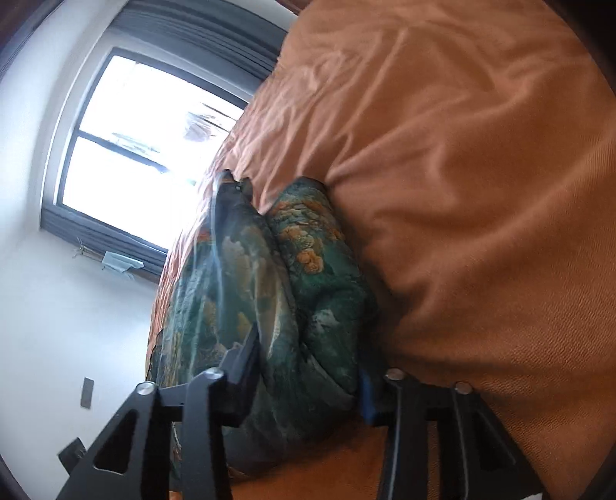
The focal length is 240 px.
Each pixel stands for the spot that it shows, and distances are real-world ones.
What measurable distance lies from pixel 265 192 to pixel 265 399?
0.835 ft

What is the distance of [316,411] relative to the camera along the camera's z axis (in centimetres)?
8.3

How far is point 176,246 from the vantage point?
103.0cm

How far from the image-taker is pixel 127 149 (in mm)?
1910

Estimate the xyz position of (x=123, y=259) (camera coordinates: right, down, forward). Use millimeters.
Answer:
(-1969, -73, 2090)

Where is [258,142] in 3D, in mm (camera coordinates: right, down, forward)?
(-102, -287, 493)

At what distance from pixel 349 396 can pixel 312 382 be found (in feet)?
0.051

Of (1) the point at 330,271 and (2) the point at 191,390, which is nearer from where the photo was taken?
(2) the point at 191,390

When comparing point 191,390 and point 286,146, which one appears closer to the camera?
point 191,390

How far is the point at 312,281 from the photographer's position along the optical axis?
0.108m

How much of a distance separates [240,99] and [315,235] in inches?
103.57

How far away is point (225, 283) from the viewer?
0.140 metres

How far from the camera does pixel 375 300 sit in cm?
10.3

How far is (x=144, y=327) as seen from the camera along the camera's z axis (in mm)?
1973

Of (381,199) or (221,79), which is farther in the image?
(221,79)

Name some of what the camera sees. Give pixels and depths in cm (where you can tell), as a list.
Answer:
- garment (319, 292): 10.4 cm
- bright window (134, 134)

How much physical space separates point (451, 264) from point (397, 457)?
73 millimetres

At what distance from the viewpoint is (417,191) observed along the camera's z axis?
108 millimetres
